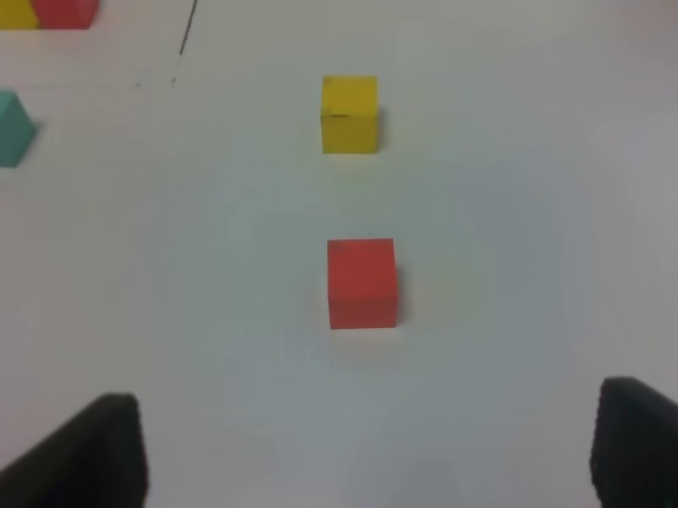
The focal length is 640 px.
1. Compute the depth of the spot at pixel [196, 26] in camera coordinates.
Estimated at 22.6 in.
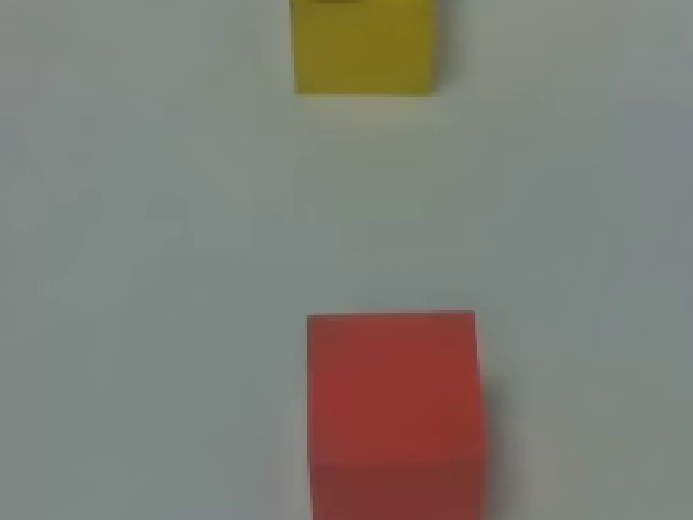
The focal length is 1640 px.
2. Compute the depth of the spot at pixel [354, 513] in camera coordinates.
Estimated at 14.9 in.
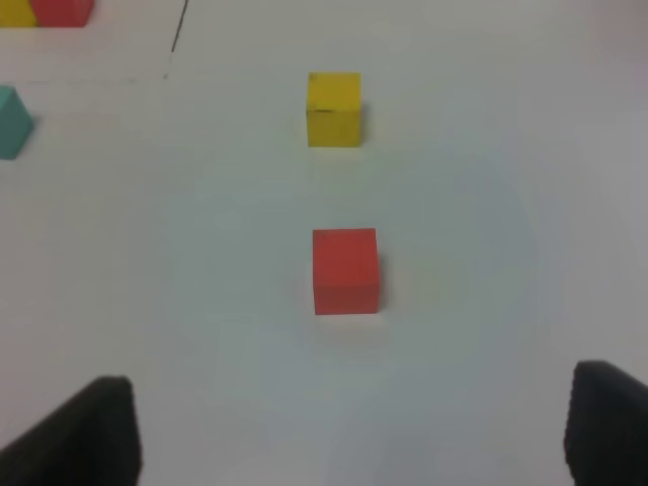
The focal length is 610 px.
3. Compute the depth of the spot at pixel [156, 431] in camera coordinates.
Estimated at 13.8 in.
